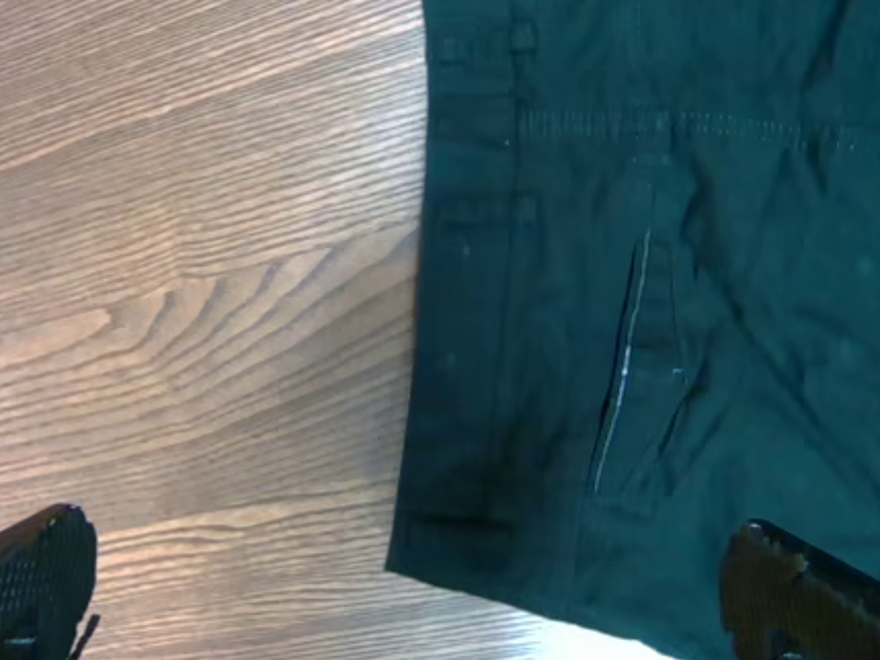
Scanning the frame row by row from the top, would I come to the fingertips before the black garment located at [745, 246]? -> no
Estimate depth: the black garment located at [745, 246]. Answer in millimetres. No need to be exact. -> 305
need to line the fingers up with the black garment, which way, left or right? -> right
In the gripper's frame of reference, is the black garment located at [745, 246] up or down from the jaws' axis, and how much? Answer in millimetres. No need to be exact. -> down by 36
